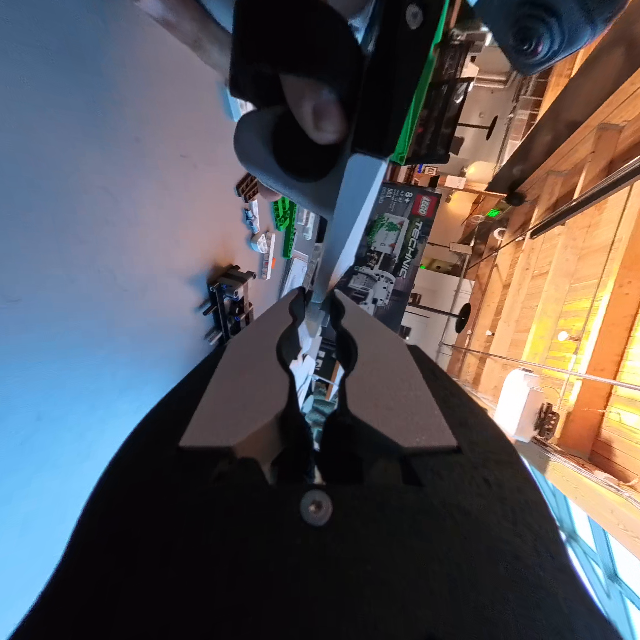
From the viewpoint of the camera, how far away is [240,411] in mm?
72

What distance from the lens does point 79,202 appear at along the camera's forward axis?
0.12 metres

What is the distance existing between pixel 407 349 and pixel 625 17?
18.476ft

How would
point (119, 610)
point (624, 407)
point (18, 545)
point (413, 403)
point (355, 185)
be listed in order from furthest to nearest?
point (624, 407) → point (18, 545) → point (355, 185) → point (413, 403) → point (119, 610)

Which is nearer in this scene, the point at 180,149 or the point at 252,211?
the point at 180,149

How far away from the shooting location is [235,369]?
0.278ft

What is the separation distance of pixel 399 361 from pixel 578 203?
17.659 feet

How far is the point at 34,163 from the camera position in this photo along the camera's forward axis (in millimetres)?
106

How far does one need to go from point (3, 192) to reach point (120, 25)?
0.09 m

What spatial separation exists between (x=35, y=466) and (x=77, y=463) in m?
0.03

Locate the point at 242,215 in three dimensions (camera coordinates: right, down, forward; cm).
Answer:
(-7.0, -9.5, 24.8)

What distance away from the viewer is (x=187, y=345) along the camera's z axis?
0.23 m

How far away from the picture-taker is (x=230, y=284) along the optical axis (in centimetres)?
23.1

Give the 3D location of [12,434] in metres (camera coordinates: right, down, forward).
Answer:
(-0.142, 0.053, 0.125)

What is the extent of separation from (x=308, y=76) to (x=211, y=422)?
110mm

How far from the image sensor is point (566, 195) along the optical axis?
4.89 meters

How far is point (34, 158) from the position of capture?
106 millimetres

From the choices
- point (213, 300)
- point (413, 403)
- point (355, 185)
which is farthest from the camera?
point (213, 300)

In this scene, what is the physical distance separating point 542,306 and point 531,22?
5284 millimetres

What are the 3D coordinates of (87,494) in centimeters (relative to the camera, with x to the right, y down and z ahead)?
(-14.9, 11.2, 17.4)

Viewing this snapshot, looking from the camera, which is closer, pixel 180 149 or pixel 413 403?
pixel 413 403

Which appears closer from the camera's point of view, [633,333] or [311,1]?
[311,1]

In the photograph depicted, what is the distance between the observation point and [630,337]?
291.6cm
